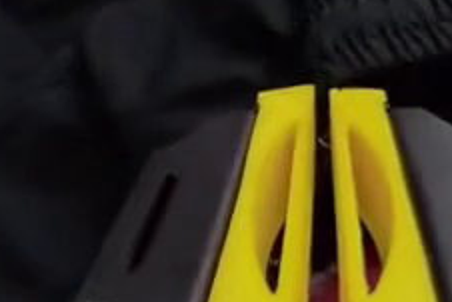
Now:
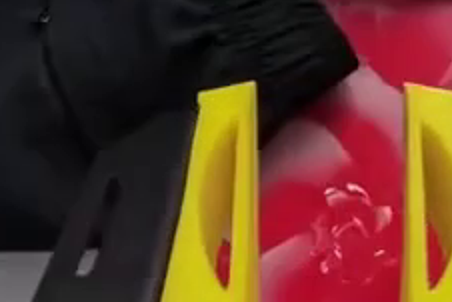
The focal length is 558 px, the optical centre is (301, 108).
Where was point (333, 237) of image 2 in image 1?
out of view
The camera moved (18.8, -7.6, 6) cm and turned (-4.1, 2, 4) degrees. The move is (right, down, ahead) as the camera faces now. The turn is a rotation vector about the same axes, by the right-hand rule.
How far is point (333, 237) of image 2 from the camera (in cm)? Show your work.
In image 1: out of view, so can't triangulate
Estimated depth ≈ 24.8 cm
